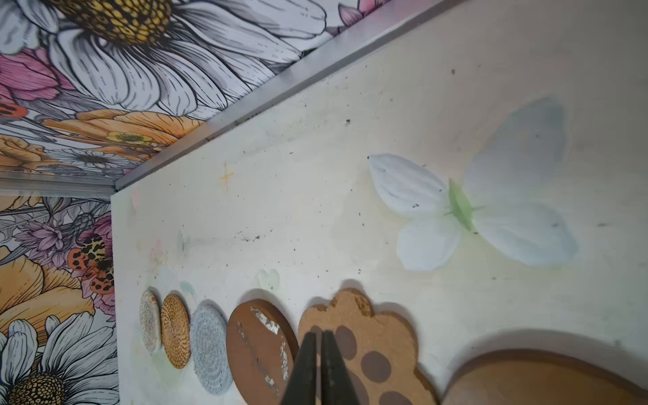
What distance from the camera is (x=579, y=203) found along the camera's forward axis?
11.2 cm

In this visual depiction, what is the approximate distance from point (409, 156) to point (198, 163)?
293mm

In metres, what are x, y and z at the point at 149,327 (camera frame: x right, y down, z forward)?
(-0.317, 0.199, 0.426)

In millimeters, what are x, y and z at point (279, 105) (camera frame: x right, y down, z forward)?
(-39, -104, 232)

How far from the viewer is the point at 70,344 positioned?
21.89 inches

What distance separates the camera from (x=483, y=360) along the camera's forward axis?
13.0 centimetres

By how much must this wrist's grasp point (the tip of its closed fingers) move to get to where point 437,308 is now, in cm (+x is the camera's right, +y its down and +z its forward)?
(8.0, 0.7, 5.5)

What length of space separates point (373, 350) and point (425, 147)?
0.142 m

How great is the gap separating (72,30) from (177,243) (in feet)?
0.870

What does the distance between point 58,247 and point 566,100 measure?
0.892m

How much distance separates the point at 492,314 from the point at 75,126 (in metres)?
0.521

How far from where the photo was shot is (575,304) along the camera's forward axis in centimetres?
11.3

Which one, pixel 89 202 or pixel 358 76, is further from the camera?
pixel 89 202

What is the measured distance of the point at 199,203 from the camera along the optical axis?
1.074 feet

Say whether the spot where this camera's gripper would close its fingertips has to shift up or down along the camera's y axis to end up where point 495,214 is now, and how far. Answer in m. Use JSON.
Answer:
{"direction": "up", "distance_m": 0.050}

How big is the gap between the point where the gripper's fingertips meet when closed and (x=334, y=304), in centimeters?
10.0

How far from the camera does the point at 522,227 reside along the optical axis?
0.124 m

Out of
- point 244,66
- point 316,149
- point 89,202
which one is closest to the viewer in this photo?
point 316,149

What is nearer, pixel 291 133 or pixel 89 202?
pixel 291 133

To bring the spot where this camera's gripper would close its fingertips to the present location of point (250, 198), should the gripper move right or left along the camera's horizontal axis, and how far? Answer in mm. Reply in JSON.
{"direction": "left", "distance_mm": 76}

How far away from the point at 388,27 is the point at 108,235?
81.0 centimetres

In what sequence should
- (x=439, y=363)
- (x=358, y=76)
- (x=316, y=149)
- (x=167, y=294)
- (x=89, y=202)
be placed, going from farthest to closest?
(x=89, y=202) → (x=167, y=294) → (x=316, y=149) → (x=358, y=76) → (x=439, y=363)

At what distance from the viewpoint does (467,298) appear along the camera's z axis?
0.139m

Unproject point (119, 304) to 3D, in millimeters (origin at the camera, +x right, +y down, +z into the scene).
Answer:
(-488, 207, 559)

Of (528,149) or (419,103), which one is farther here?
(419,103)

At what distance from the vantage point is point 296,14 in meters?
0.187

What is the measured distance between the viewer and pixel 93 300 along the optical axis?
59.7 cm
